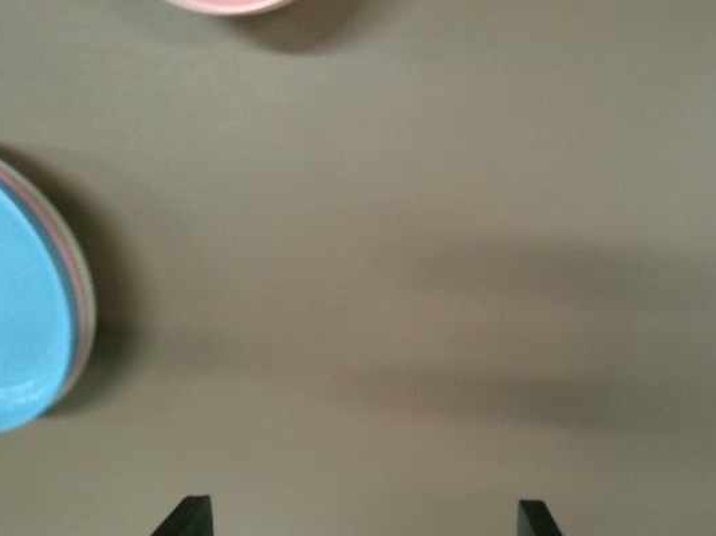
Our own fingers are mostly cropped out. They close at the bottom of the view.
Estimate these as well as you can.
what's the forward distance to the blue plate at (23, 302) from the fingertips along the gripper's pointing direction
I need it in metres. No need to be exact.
About 0.19 m.
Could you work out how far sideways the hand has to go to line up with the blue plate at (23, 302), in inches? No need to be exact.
Left: 10 in.
